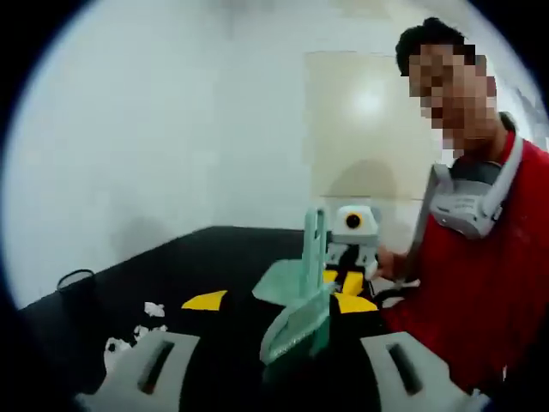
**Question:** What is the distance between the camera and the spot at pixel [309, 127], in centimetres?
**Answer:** 72.0 centimetres

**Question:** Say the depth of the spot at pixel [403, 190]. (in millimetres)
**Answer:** 649 millimetres

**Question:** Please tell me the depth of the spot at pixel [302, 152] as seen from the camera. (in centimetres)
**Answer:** 74.9 centimetres

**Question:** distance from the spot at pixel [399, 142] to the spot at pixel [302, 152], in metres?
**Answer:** 0.441 metres

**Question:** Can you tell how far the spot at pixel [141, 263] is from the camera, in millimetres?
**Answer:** 412 millimetres

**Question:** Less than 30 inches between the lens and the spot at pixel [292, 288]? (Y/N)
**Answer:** Y

